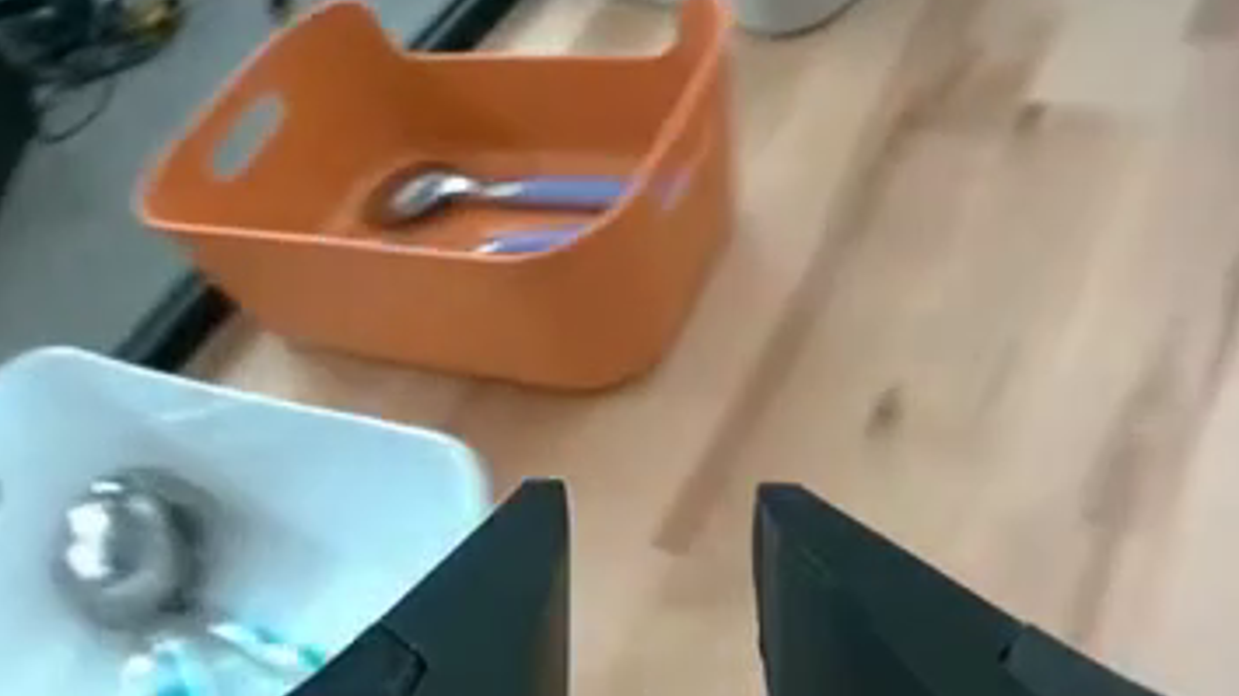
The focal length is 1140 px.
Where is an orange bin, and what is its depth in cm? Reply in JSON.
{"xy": [344, 110], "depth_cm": 49.0}
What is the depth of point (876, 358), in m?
0.362
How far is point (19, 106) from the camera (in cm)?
258.3
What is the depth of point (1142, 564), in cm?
28.9
